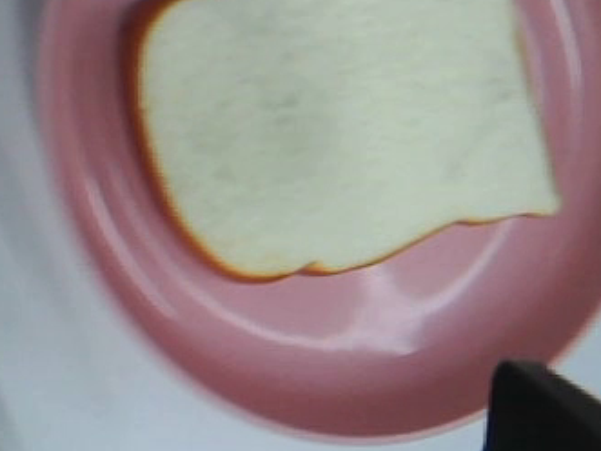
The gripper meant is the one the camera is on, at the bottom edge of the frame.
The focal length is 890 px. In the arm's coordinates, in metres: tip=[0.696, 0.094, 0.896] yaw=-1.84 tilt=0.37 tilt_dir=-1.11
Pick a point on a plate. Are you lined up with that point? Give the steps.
Plate: at (385, 351)
Spot straight below the gripper: (16, 232)
Error right in the picture ~ 0.124 m
Error up in the picture ~ -0.044 m
Picture right, in the arm's axes = (cos(yaw), sin(yaw)) = (cos(-1.84), sin(-1.84)) = (-0.266, -0.964)
Picture up, in the arm's axes = (-sin(yaw), cos(yaw)) = (0.964, -0.266)
Move = error right * picture right + error up * picture up = 0.124 * (-0.266, -0.964) + (-0.044) * (0.964, -0.266) = (-0.075, -0.108) m
New position = tip + move = (0.696, 0.094) + (-0.075, -0.108) = (0.621, -0.014) m
Distance to move = sqrt((-0.075)**2 + (-0.108)**2) = 0.131 m
Lined up (within 0.02 m)? 0.131 >= 0.02, so no
